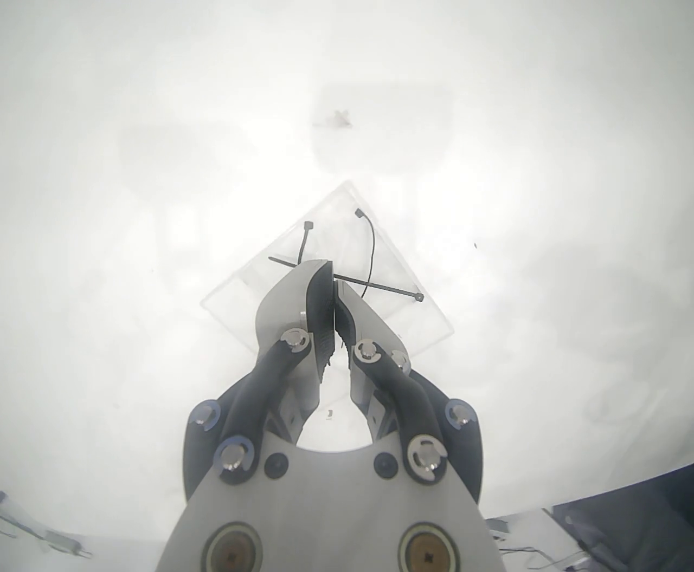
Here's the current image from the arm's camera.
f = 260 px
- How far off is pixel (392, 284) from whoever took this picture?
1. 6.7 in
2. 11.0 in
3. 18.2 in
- 1.
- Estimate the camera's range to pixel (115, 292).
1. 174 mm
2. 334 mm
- 1.
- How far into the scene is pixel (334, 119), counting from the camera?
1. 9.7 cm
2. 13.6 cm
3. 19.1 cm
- 2.
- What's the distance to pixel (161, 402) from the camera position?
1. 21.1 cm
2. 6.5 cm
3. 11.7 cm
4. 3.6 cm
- 1.
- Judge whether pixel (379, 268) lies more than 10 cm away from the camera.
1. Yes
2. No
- 1.
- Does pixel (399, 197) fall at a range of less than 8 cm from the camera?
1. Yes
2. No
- 2.
